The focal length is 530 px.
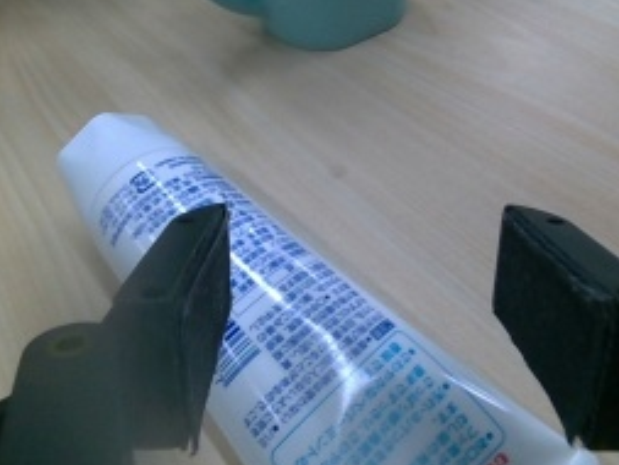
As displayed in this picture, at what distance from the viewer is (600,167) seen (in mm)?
176

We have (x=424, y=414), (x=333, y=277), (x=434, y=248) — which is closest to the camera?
(x=424, y=414)

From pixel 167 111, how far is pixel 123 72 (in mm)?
43

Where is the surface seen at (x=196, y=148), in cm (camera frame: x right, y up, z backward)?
(-4.4, 3.3, -20.7)

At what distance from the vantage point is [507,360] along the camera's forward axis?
0.141 m

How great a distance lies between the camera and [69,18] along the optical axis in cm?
28.5

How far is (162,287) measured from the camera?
0.236 feet

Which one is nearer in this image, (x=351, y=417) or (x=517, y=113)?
(x=351, y=417)

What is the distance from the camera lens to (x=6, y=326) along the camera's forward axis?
167 mm

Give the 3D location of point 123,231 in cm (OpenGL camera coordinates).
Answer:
(-5.1, 0.0, -14.7)

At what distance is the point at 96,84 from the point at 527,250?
0.712 feet

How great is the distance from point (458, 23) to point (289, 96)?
0.088 metres

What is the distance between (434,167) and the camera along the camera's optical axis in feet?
0.609

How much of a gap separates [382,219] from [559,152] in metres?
0.067

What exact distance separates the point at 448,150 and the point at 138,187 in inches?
4.22

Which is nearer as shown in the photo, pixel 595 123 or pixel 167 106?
pixel 595 123

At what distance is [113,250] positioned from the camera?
0.151m

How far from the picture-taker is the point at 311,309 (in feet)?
0.424

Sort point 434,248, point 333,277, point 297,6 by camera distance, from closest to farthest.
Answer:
1. point 333,277
2. point 434,248
3. point 297,6

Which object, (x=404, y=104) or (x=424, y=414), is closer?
(x=424, y=414)

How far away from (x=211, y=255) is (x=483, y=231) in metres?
0.107

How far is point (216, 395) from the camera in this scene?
131mm

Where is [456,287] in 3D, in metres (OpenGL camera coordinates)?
(0.043, -0.016, -0.156)
